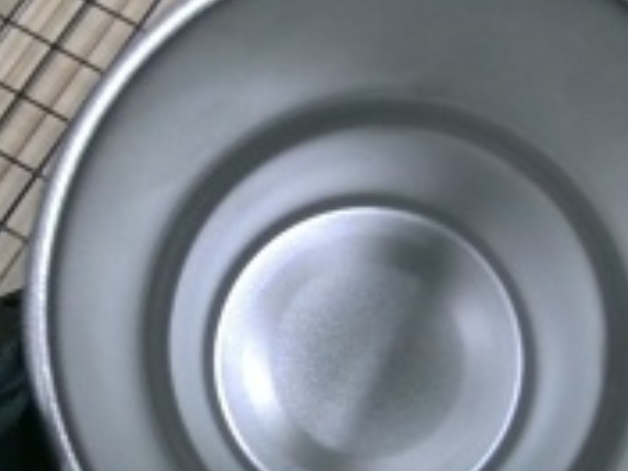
Question: Tell me which of pixel [19, 123] and pixel [565, 119] is more distant from the lens.
Answer: pixel [19, 123]

Question: the depth at pixel [526, 37]? (Unit: mm) Leave out the unit.
Answer: 81

Question: Estimate depth: pixel [62, 205]. (Unit: mm) Leave out the unit.
Answer: 68

